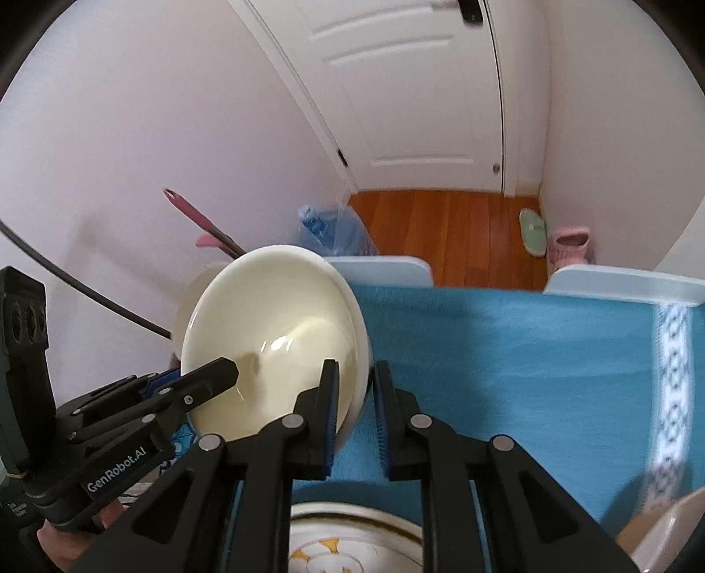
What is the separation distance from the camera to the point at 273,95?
699 millimetres

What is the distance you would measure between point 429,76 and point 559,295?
0.879 m

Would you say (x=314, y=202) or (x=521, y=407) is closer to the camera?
(x=521, y=407)

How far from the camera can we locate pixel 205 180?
59.6 cm

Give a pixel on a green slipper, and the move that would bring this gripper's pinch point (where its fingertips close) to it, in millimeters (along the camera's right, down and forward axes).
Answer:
[534,226], offset (723, -316, 736)

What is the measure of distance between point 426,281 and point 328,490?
0.168m

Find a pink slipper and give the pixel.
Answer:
(569, 245)

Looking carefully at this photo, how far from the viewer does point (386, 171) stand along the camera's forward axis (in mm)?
1125

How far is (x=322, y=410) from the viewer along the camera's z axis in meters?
0.084

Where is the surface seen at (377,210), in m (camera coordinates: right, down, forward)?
(0.129, -0.404, 1.209)

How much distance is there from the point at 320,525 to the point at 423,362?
0.131 meters

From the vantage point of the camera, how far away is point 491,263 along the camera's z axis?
900 mm

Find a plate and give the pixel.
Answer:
(353, 547)

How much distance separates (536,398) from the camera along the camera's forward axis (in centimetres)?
13.5

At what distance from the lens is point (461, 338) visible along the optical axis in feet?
0.571

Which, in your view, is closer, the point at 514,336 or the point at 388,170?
the point at 514,336

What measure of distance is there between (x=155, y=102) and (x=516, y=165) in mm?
1189

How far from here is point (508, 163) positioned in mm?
838

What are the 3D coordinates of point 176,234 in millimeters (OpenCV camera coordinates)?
(-427, -156, 560)

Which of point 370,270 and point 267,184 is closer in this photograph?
point 370,270
